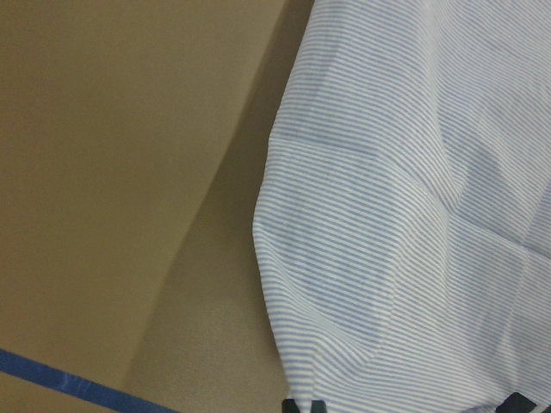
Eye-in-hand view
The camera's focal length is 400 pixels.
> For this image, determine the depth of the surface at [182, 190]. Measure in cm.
21.0cm
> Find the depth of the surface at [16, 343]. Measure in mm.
185mm
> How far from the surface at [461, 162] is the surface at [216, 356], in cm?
18.6cm
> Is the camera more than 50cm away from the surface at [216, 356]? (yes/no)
No
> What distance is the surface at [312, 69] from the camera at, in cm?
21.1cm
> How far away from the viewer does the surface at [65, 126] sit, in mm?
196mm
